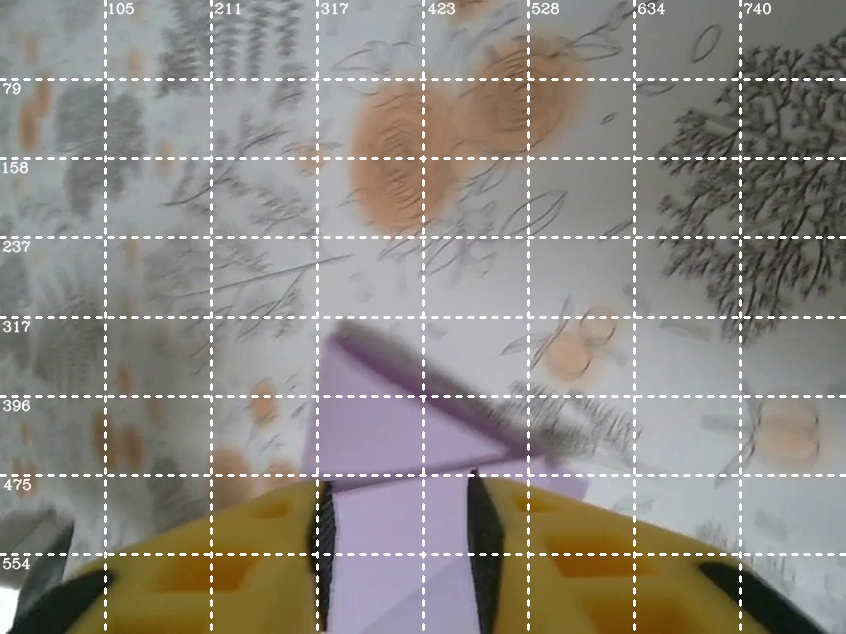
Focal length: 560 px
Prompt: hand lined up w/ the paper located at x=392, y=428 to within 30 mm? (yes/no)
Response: no

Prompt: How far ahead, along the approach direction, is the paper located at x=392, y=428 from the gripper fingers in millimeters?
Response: approx. 77 mm

